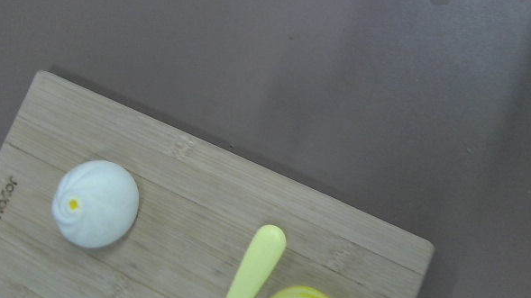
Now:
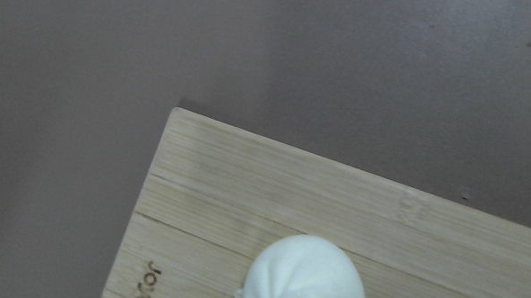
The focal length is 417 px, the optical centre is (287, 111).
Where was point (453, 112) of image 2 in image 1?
[231, 84]
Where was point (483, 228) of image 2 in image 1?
[227, 164]
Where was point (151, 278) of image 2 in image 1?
[10, 187]
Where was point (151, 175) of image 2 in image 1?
[18, 117]
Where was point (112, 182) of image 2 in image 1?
[0, 123]
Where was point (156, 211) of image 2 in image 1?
[18, 141]
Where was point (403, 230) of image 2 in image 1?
[175, 162]
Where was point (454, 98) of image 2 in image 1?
[234, 75]
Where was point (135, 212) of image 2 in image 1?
[5, 141]
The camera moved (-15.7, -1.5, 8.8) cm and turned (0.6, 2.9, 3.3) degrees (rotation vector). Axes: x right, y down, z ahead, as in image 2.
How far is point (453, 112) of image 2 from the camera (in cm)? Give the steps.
In image 1: (231, 84)
Lens distortion: small
With the camera's turn undone = (231, 84) rotated by (-0.6, -2.9, -3.3) degrees = (208, 92)
Parallax in x = 208 − 453 = -245 px
Pixels from centre = 208 − 287 = -79 px
Depth = (focal length × move right − pixels from centre × move ahead) ÷ parallax = (417 × (-15.7) − (-79) × 8.8) ÷ (-245) = (-6546.9 − (-695.2)) ÷ (-245) = -5851.7 ÷ (-245) = 23.9 cm
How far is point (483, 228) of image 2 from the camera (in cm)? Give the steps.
In image 1: (227, 164)
Lens distortion: small
With the camera's turn undone = (227, 164) rotated by (-0.6, -2.9, -3.3) degrees = (209, 173)
Parallax in x = 209 − 483 = -274 px
Pixels from centre = 209 − 287 = -78 px
Depth = (focal length × move right − pixels from centre × move ahead) ÷ parallax = (417 × (-15.7) − (-78) × 8.8) ÷ (-274) = (-6546.9 − (-686.4)) ÷ (-274) = -5860.5 ÷ (-274) = 21.4 cm
